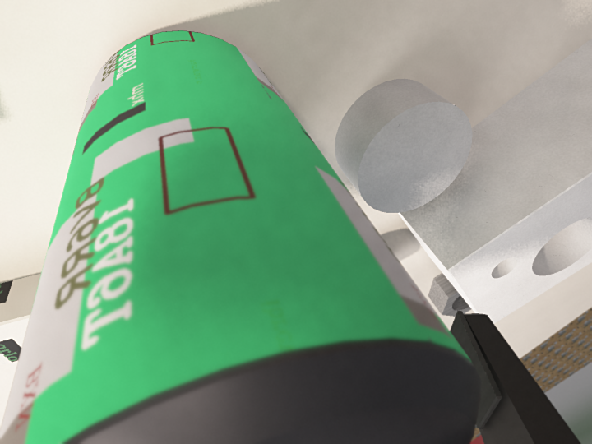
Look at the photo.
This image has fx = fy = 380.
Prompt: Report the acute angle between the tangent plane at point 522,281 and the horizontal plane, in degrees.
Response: 0°.

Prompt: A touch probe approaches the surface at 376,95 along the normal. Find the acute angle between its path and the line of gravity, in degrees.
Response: 90°.

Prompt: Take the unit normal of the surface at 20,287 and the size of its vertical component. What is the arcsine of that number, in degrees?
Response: 0°.

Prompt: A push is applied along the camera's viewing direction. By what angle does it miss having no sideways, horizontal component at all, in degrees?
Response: 43°.

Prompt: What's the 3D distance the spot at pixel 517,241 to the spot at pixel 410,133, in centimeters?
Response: 6.3 centimeters.

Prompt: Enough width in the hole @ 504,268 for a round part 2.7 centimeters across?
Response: No.

